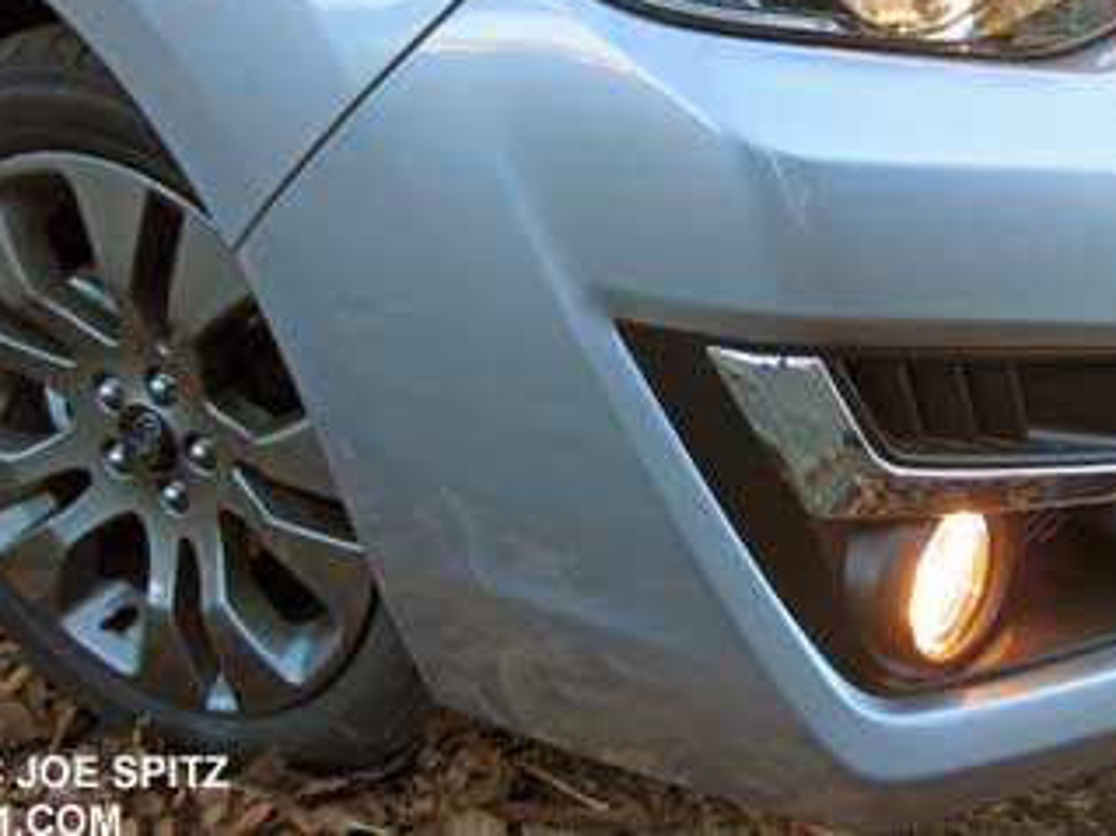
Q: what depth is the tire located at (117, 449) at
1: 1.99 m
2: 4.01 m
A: 1
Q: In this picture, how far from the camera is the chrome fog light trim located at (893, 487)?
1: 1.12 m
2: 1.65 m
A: 2
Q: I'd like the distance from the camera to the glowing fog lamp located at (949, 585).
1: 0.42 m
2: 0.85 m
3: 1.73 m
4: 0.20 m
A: 3
